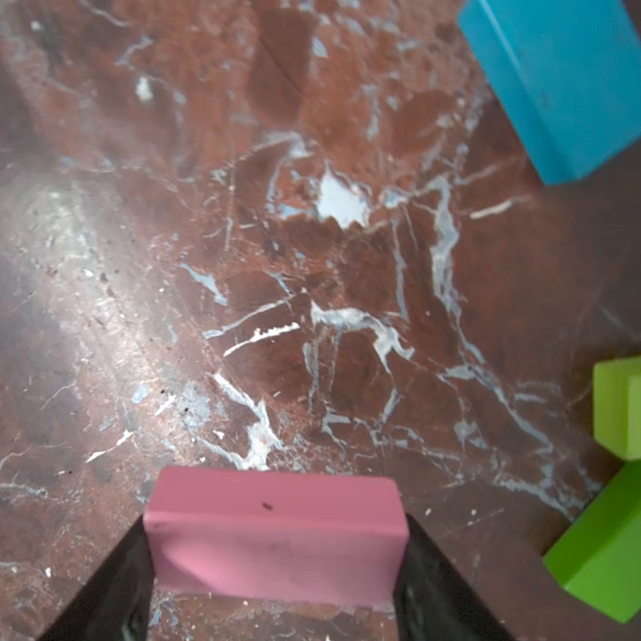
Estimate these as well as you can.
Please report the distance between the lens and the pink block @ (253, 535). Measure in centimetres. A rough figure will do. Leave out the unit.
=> 8
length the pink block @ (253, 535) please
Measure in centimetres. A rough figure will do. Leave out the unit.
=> 6
